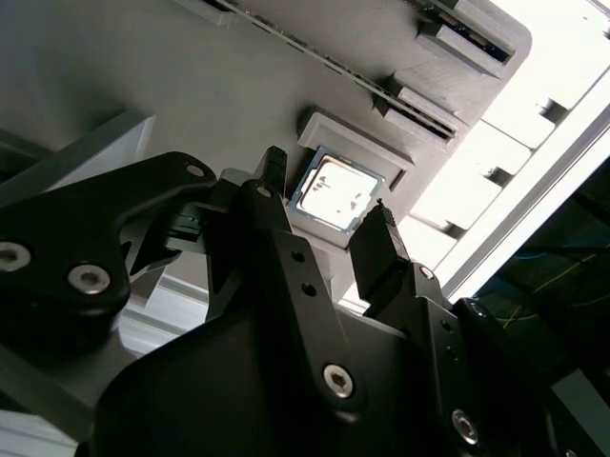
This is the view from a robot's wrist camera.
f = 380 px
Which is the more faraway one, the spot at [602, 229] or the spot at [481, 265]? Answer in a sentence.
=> That's the spot at [602, 229].
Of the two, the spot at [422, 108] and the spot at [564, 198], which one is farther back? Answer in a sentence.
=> The spot at [564, 198] is further.
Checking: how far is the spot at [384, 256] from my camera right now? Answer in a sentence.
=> The spot at [384, 256] sits about 5.3 in away.
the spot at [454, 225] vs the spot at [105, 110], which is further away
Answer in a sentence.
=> The spot at [454, 225] is farther.
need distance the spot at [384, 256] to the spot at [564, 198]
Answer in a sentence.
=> I get 5.7 in.
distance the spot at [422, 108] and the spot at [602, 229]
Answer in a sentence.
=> The distance is about 52.5 in.
